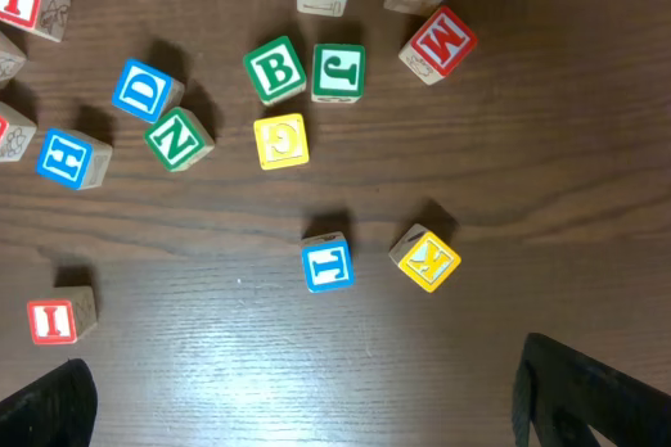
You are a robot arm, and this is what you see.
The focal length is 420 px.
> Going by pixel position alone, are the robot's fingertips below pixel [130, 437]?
no
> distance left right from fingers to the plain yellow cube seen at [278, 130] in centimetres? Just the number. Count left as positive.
+1.0
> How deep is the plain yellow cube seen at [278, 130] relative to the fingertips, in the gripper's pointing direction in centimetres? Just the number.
18.4
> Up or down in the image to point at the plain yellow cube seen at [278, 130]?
up
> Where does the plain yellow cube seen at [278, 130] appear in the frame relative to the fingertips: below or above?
above
